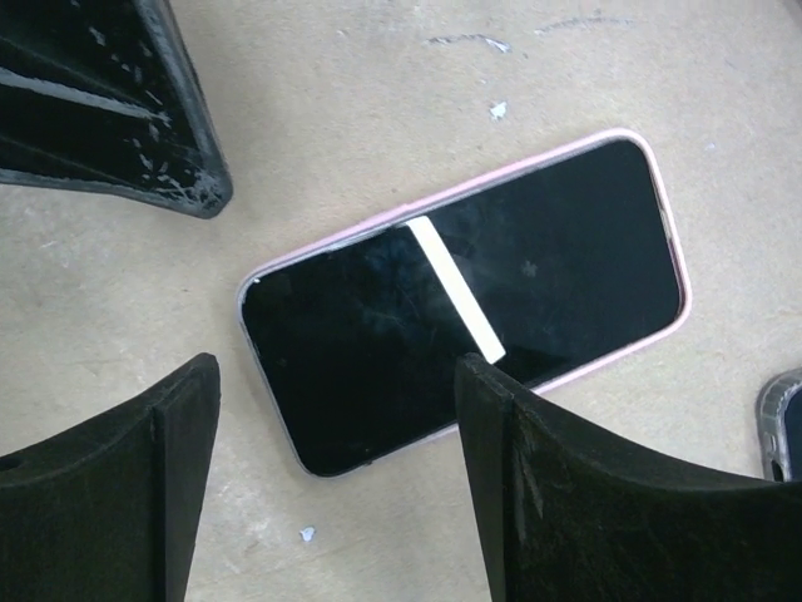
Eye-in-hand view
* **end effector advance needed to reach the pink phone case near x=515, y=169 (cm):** 6.6
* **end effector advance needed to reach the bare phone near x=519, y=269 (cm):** 4.0
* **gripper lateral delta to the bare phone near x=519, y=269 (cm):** right by 5.9
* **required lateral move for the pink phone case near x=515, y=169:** right
